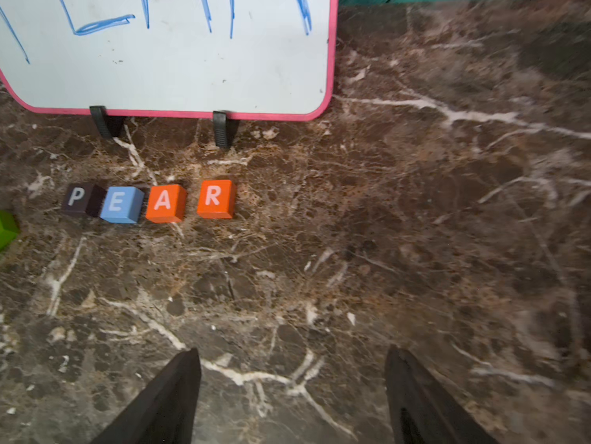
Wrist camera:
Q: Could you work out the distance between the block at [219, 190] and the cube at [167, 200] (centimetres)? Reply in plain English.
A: Approximately 5.1 cm.
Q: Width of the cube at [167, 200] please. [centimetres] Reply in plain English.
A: Somewhere near 3.3 cm.
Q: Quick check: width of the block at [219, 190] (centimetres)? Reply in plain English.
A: I'd put it at 3.3 cm.
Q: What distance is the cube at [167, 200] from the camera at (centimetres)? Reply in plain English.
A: About 24.5 cm from the camera.
